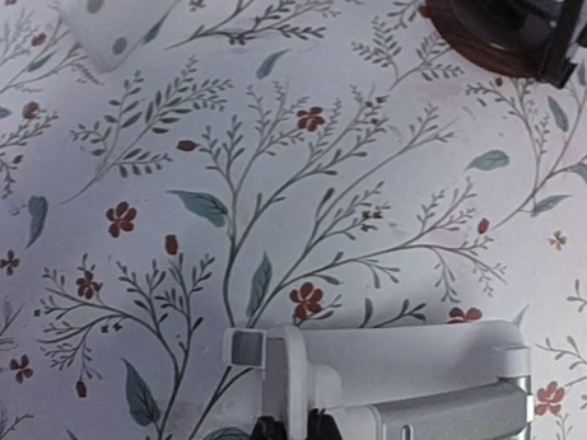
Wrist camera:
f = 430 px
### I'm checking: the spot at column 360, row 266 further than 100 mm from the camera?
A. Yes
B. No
A. Yes

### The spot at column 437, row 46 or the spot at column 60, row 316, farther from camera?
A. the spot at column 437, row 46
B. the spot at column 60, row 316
A. the spot at column 437, row 46

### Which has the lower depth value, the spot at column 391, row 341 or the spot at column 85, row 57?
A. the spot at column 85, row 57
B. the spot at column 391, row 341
B. the spot at column 391, row 341

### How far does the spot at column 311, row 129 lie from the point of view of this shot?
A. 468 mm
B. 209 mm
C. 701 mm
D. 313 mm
B. 209 mm

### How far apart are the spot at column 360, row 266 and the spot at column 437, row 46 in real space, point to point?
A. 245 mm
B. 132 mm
B. 132 mm

